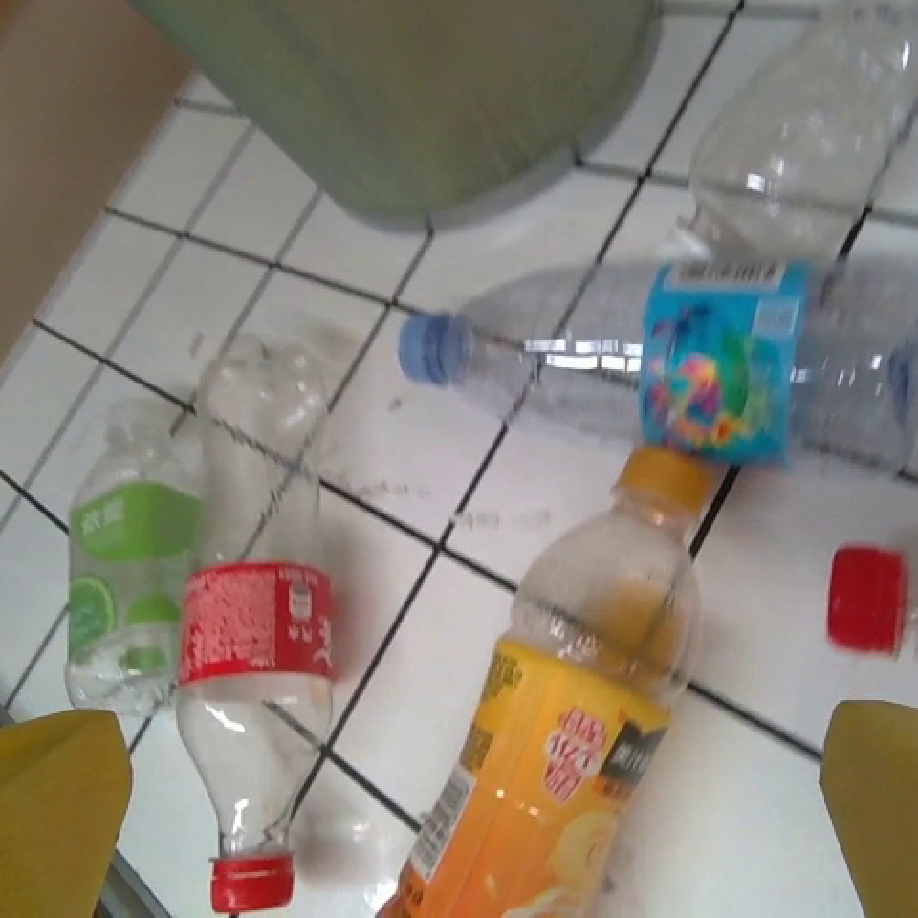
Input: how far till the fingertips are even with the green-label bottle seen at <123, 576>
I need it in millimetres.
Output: 213 mm
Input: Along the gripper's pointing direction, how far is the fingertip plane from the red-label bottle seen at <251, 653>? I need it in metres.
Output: 0.158 m
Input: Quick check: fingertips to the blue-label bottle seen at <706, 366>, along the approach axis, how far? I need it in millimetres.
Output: 160 mm
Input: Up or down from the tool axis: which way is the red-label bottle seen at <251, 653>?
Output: down
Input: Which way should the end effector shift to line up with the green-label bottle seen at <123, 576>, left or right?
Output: left
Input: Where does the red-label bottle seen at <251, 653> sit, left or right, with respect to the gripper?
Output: left
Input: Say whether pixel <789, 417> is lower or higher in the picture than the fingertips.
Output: higher
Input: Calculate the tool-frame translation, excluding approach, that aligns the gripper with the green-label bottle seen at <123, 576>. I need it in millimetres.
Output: left: 153 mm; down: 123 mm
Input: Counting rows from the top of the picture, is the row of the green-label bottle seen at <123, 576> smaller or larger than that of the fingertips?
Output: smaller
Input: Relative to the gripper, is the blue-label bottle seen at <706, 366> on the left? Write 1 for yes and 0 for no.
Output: 0
